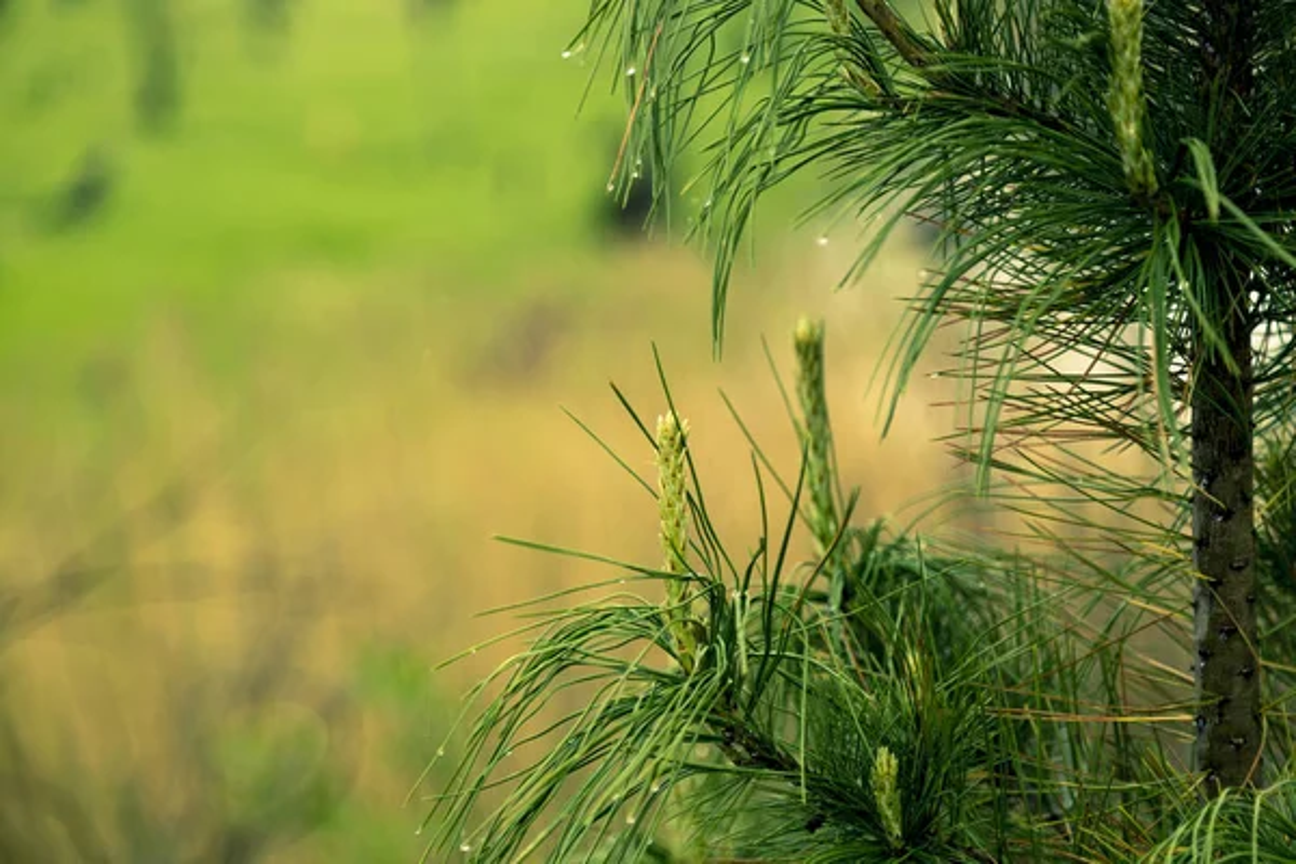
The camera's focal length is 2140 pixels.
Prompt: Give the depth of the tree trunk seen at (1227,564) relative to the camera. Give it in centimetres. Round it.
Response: approximately 108 cm

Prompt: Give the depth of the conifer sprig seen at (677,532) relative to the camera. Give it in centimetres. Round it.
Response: approximately 99 cm

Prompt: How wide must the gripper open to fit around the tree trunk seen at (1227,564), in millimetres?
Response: approximately 28 mm

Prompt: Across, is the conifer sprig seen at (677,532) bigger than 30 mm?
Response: nope

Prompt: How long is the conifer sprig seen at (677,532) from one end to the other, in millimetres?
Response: approximately 118 mm

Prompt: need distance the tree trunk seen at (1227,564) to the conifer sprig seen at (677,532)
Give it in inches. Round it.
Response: approximately 12 in

